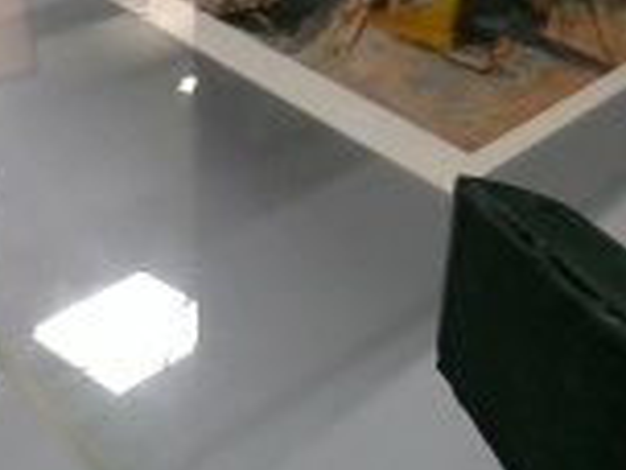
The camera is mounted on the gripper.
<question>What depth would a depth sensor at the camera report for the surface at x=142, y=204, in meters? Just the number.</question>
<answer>0.203</answer>
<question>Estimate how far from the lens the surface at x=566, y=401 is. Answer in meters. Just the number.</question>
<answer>0.085</answer>
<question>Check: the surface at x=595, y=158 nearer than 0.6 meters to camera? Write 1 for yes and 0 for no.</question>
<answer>1</answer>
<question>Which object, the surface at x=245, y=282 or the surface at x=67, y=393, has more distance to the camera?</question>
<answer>surface at x=245, y=282</answer>
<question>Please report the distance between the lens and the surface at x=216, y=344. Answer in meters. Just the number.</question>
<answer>0.186</answer>
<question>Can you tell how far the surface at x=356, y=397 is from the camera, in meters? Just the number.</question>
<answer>0.190</answer>
